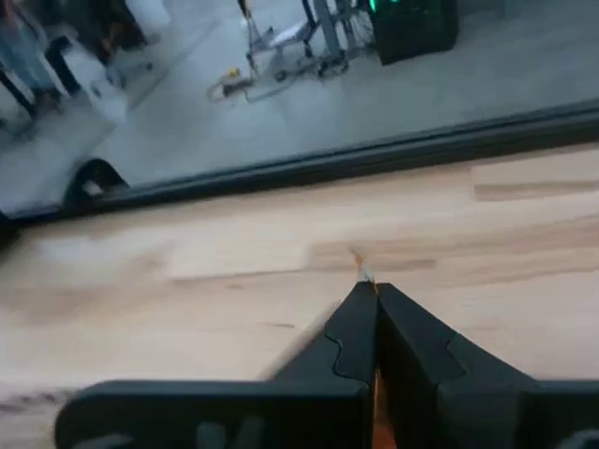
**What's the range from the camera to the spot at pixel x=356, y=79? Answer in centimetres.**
256.6 cm

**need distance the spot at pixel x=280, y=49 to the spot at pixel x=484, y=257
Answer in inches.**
134.4 in

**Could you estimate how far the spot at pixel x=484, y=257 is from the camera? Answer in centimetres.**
23.0 cm

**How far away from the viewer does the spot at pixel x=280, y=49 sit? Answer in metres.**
3.316 m

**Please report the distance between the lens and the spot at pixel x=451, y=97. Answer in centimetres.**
199.7 cm

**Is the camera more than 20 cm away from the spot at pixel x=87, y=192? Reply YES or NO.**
YES

